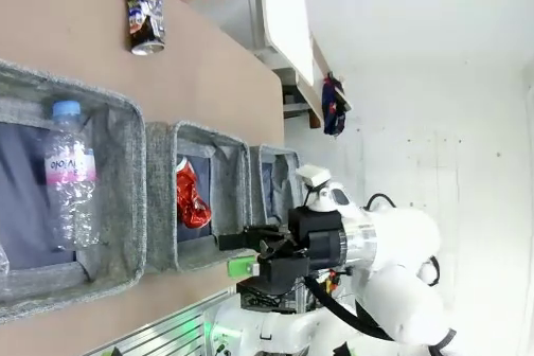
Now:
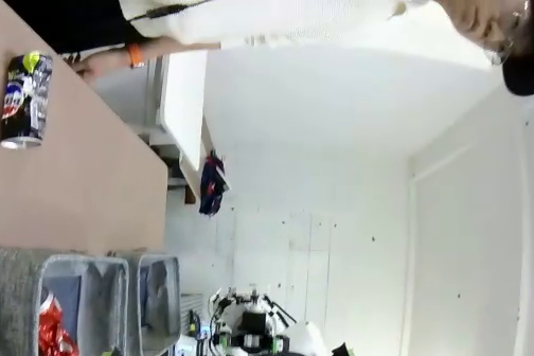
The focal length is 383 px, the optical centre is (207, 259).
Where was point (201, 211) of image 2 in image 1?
[326, 131]
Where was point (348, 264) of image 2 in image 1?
[475, 180]
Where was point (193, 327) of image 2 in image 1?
hidden
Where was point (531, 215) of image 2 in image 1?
out of view
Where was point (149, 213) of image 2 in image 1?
[268, 117]
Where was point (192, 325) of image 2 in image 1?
hidden
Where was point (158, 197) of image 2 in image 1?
[274, 104]
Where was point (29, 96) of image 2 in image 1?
[148, 16]
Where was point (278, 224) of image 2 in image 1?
[404, 142]
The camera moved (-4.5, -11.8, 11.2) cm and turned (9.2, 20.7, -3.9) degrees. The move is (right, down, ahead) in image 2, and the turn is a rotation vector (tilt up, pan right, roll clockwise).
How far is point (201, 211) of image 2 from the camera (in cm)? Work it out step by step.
Same point in image 1: (326, 131)
Lens distortion: too large to triangulate
Depth ≈ 281.3 cm
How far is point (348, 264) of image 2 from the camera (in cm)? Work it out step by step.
Same point in image 1: (475, 180)
Lens distortion: too large to triangulate
Depth ≈ 359.4 cm
